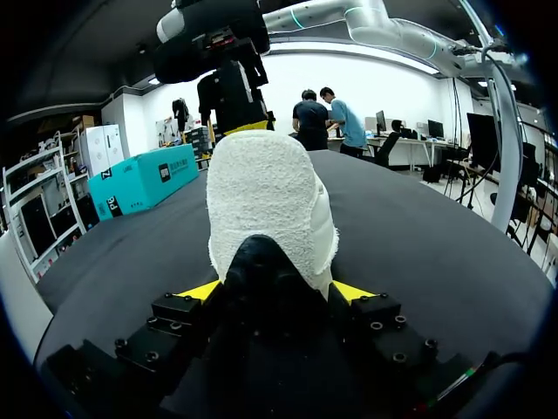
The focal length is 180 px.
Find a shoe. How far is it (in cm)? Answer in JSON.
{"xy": [269, 196], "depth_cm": 8.4}
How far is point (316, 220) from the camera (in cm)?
9.1
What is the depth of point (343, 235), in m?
0.202
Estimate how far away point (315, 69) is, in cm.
251.5
